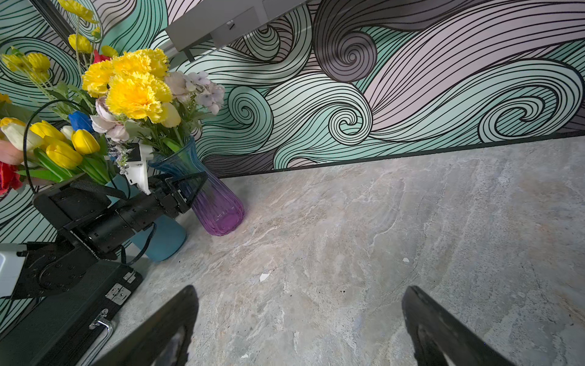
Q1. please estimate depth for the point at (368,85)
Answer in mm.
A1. 469 mm

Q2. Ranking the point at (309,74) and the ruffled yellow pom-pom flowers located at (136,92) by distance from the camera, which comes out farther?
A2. the point at (309,74)

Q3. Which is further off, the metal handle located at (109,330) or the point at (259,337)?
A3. the metal handle located at (109,330)

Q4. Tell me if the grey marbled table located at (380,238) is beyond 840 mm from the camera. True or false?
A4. false

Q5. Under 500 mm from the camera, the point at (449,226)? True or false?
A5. true

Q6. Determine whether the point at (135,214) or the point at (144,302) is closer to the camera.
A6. the point at (135,214)

